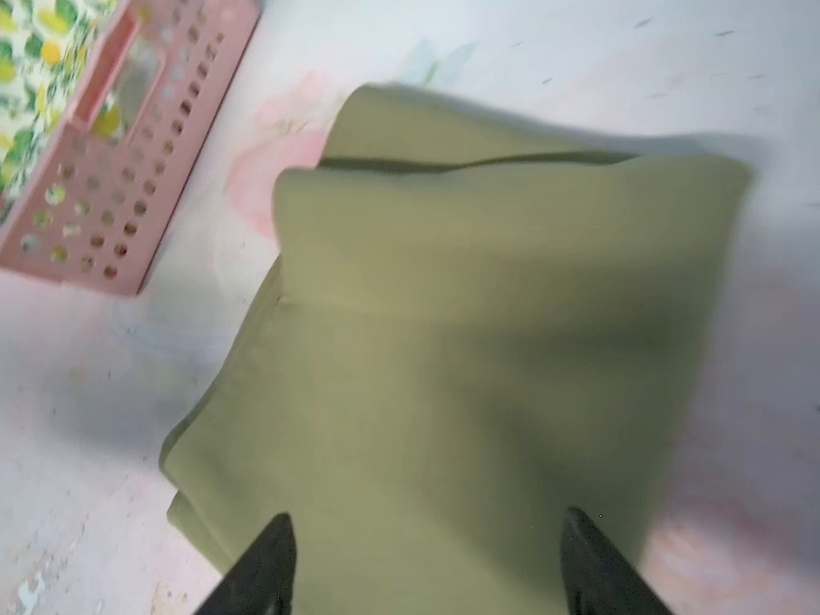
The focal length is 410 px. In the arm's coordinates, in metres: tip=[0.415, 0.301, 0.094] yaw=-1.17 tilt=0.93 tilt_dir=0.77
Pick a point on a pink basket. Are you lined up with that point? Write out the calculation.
Pink basket: pixel (88, 240)
Where the gripper would land if lowered vertically: (498, 507)
Offset right in the picture: about -0.240 m
Offset up in the picture: about 0.139 m
Picture right, in the arm's axes = (cos(yaw), sin(yaw)) = (cos(-1.17), sin(-1.17)) = (0.390, -0.921)
Picture up, in the arm's axes = (-sin(yaw), cos(yaw)) = (0.921, 0.390)
Move = offset right * picture right + offset up * picture up = -0.240 * (0.390, -0.921) + 0.139 * (0.921, 0.390) = (0.034, 0.275) m
Target = tip + move = (0.415, 0.301) + (0.034, 0.275) = (0.449, 0.576) m
Distance to move = sqrt(0.034^2 + 0.275^2) = 0.277 m
Lined up (within 0.02 m)? 0.277 >= 0.02, so no
